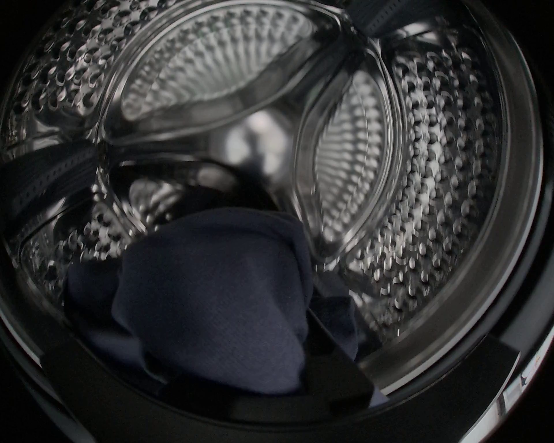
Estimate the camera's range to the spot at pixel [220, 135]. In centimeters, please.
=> 14.6
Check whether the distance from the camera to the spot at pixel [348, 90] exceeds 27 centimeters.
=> no
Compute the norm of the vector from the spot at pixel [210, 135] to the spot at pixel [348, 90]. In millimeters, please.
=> 193
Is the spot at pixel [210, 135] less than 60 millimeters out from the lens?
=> no
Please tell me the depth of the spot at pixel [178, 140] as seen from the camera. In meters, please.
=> 0.143
